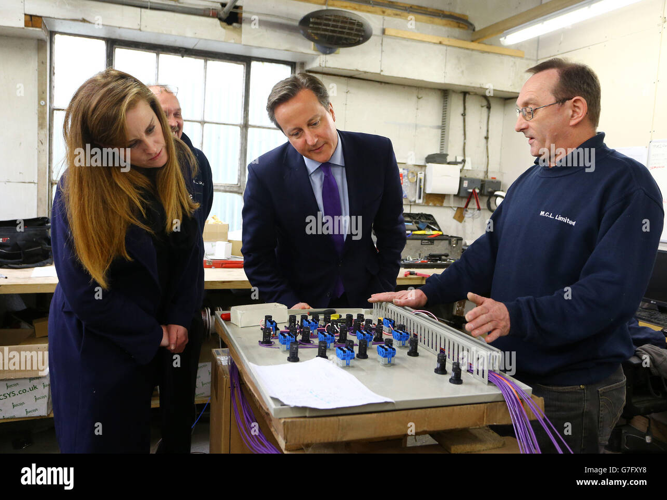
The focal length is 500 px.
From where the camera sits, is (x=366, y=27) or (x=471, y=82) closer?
(x=366, y=27)

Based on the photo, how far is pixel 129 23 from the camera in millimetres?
3661

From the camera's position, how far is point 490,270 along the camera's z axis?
165 centimetres

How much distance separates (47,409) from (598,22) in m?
4.72

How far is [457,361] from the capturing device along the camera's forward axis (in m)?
1.23

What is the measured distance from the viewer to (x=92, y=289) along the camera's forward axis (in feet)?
4.34

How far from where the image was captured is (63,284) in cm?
134

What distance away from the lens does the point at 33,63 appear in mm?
3632

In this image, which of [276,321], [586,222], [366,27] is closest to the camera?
[586,222]

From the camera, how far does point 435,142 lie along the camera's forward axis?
485cm

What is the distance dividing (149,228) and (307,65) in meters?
3.30

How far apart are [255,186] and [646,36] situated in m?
3.41

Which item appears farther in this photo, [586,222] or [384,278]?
[384,278]

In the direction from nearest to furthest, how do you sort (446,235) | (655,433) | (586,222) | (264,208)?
1. (586,222)
2. (264,208)
3. (655,433)
4. (446,235)

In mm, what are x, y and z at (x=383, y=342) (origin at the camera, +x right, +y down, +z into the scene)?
(138, 255, 1388)

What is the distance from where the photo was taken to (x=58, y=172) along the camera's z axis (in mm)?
1561

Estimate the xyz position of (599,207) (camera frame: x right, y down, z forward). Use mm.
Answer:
(675, -107, 1277)

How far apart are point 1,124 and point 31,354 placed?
80.3 inches

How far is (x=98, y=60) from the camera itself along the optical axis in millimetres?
3960

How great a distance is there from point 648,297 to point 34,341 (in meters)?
3.48

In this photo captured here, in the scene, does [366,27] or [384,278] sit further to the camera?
[366,27]

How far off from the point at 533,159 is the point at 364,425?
4.26 meters

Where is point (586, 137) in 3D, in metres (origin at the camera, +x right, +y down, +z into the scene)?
(0.70, -0.31, 1.40)
